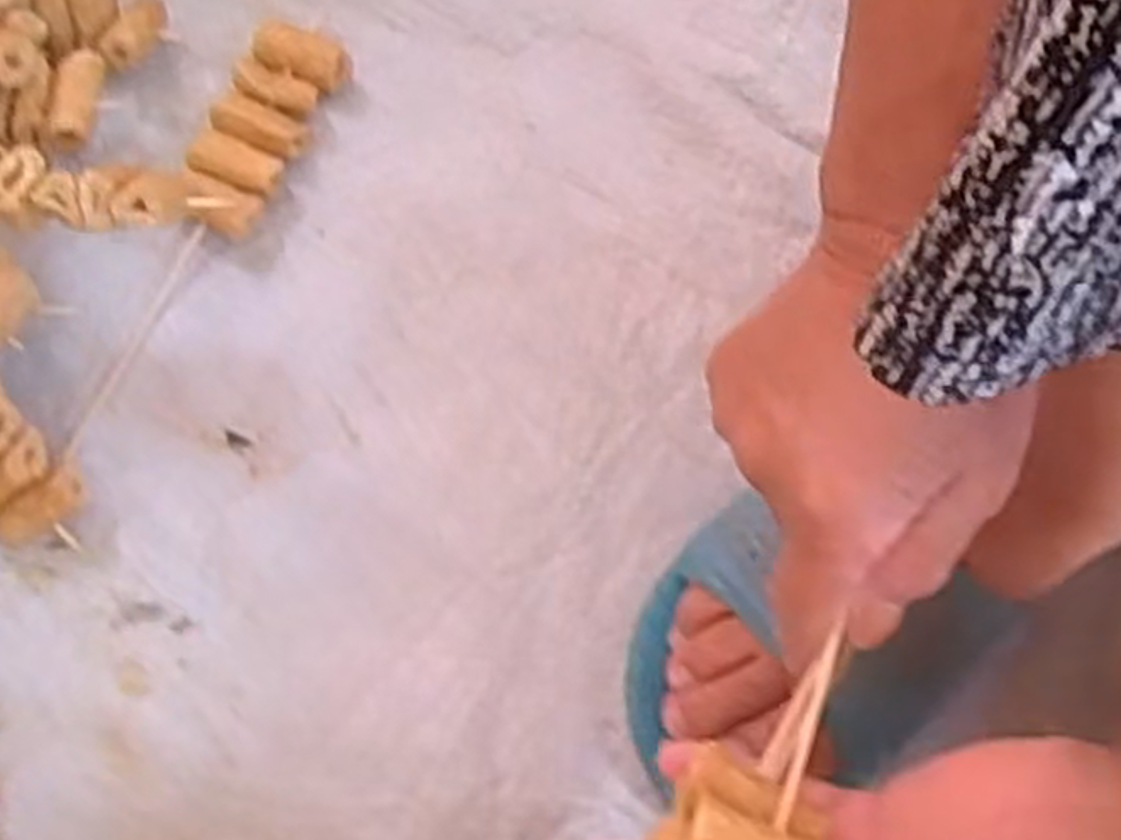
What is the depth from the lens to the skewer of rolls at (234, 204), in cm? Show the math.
Opposite edges: (333, 36), (63, 453)
Physical size across the line of sight: about 20.0 cm
Size in the image = sqrt((333 - 63)^2 + (453 - 36)^2) = 497 px
Focal length: about 1220 px
Distance = focal length * physical size / size in the image = 1220 * 20.0 / 497 = 49.1 cm
